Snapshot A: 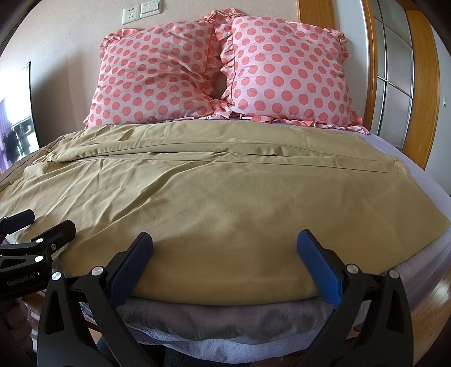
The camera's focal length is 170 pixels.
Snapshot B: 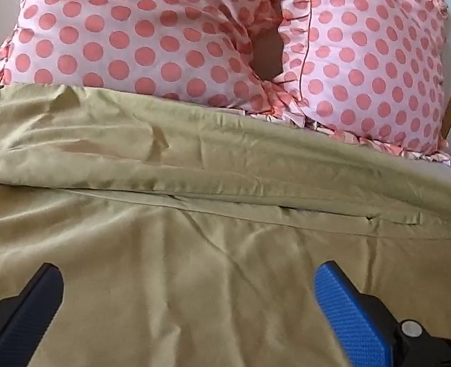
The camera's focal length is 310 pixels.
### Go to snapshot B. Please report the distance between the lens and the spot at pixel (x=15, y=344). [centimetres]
6 cm, roughly.

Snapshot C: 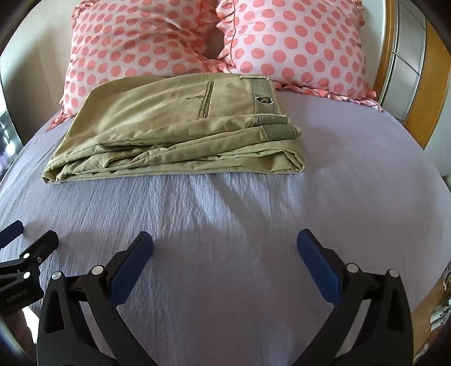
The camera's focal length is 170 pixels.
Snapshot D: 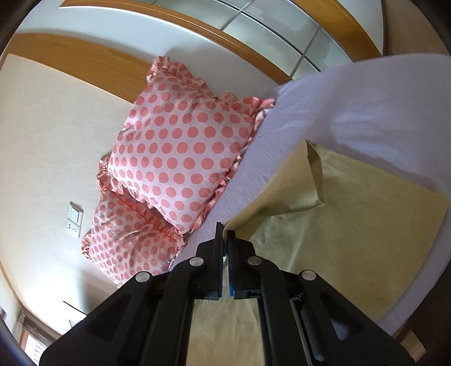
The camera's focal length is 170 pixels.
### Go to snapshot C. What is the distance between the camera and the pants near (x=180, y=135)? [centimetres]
The pants near (x=180, y=135) sits about 15 cm away.

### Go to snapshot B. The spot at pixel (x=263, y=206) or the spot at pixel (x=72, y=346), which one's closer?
The spot at pixel (x=72, y=346) is closer.

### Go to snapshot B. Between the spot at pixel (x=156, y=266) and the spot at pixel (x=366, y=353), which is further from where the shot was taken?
The spot at pixel (x=156, y=266) is further away.

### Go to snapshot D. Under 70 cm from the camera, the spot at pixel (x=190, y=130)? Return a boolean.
True

